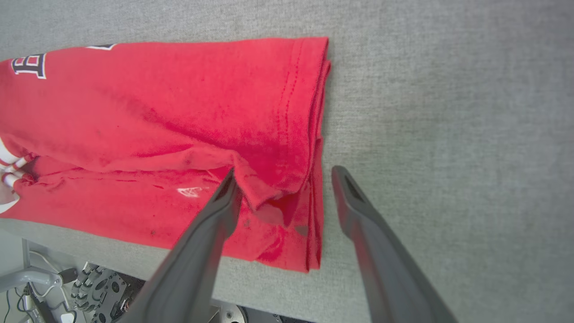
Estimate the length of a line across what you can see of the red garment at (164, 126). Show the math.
Real size ≈ 14.1 cm
Endpoints: (164, 43), (164, 247)
Apparent size = 247 − 43 = 204 px
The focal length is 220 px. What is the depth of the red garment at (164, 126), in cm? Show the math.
Distance from the camera = focal length × real size / apparent size = 220 × 14.1 / 204 = 15.2 cm
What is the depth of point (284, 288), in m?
0.149
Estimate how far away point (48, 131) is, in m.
0.171
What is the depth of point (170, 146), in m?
0.141
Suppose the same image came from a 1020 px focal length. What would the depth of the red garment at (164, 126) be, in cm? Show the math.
Distance from the camera = focal length × real size / apparent size = 1020 × 14.1 / 204 = 70.5 cm
